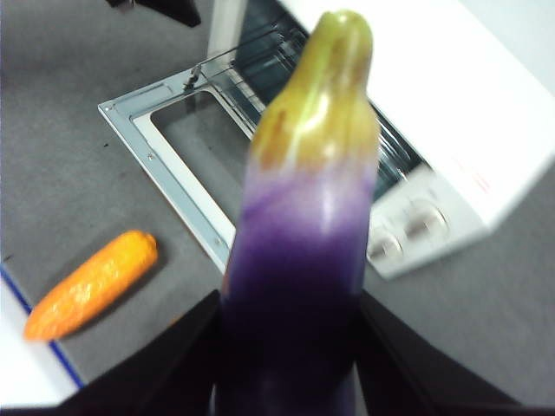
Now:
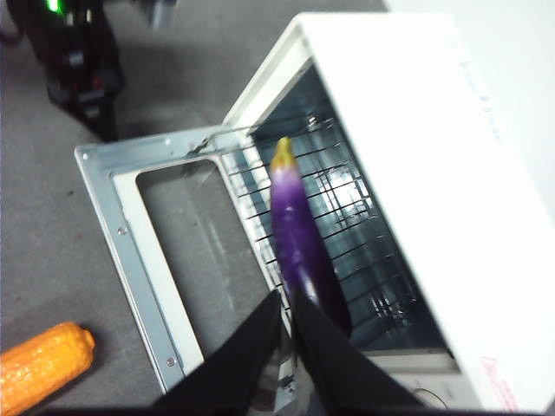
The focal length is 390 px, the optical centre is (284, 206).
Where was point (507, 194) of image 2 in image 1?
[455, 32]
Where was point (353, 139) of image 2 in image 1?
[299, 16]
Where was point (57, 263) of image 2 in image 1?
[112, 196]
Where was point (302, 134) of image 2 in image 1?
[277, 50]
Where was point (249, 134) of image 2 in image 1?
[230, 60]
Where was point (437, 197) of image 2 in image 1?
[385, 44]
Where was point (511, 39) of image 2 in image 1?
out of view
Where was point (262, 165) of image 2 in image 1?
[249, 84]
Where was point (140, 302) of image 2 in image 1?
[180, 203]
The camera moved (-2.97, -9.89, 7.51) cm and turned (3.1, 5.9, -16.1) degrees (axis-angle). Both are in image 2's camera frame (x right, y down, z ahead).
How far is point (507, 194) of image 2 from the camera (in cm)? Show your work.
In image 1: (455, 32)
Lens distortion: small
Without the rotation = (455, 32) rotated by (-3.1, -5.9, 16.1) degrees = (442, 108)
Shift in y = 108 - 194 = -86 px
Pixels from centre = 108 - 206 = -98 px
Depth = (focal length · move down - pixels from centre · move ahead) / shift = (390 · (-9.89) - (-98) · 7.51) / (-86) = (-3857.1 - (-735.98)) / (-86) = -3121.12 / (-86) = 36.3 cm
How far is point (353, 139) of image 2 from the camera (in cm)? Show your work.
In image 1: (299, 16)
Lens distortion: small
Without the rotation = (299, 16) rotated by (-3.1, -5.9, 16.1) degrees = (307, 48)
Shift in y = 48 - 139 = -91 px
Pixels from centre = 48 - 206 = -158 px
Depth = (focal length · move down - pixels from centre · move ahead) / shift = (390 · (-9.89) - (-158) · 7.51) / (-91) = (-3857.1 - (-1186.58)) / (-91) = -2670.52 / (-91) = 29.3 cm
